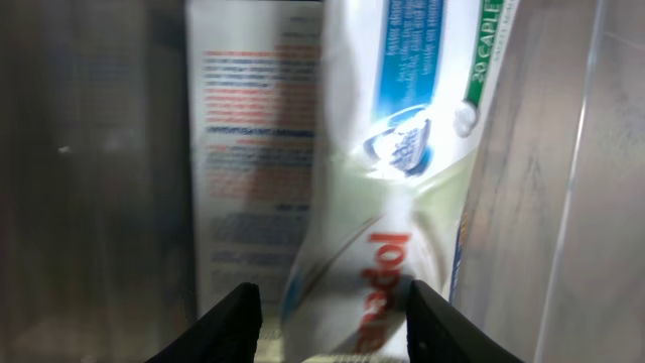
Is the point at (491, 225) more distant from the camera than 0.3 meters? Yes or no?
no
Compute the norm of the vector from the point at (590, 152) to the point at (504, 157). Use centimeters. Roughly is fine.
about 4 centimeters
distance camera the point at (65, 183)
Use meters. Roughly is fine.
about 0.15 meters
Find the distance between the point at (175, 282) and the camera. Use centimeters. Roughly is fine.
about 16 centimeters
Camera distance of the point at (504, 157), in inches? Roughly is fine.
about 6 inches
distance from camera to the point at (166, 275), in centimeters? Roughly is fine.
about 16 centimeters
